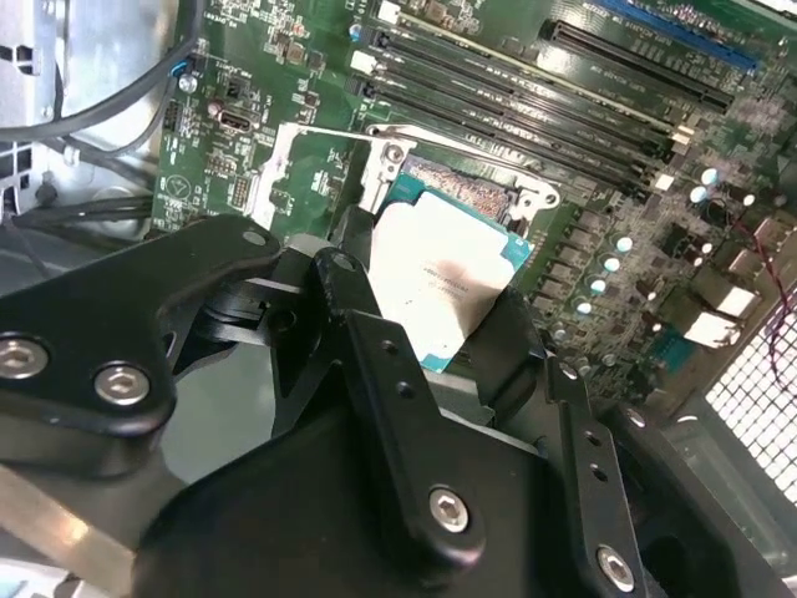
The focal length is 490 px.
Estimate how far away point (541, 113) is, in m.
0.231
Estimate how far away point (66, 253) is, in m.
0.274
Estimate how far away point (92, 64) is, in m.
0.236
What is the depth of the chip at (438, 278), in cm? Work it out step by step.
Real size ≈ 4.3 cm
Opposite edges: (372, 232), (487, 312)
Size in pixels = sqrt((487 - 372)^2 + (312 - 232)^2) = 140 px
Distance from the camera = focal length * real size / size in pixels = 490 * 4.3 / 140 = 15.1 cm
